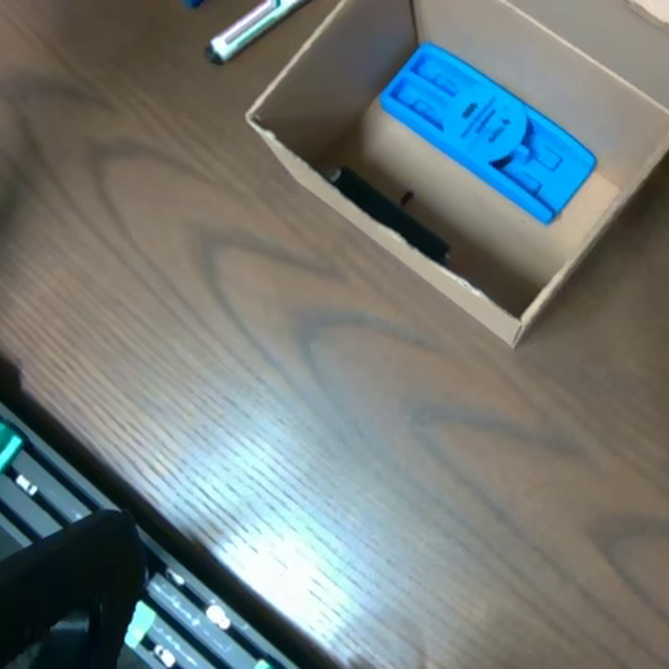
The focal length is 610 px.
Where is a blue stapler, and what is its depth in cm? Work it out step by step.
Pixel: (485, 129)
Opposite edges: (401, 68), (574, 191)
Size in the image = √((574 - 401)² + (191 - 68)²) = 212 px
True size ≈ 14.3 cm
Depth = focal length · true size / size in the image = 610 · 14.3 / 212 = 41.1 cm
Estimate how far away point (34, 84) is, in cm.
45.6
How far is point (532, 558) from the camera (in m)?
0.377
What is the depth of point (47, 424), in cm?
41.9
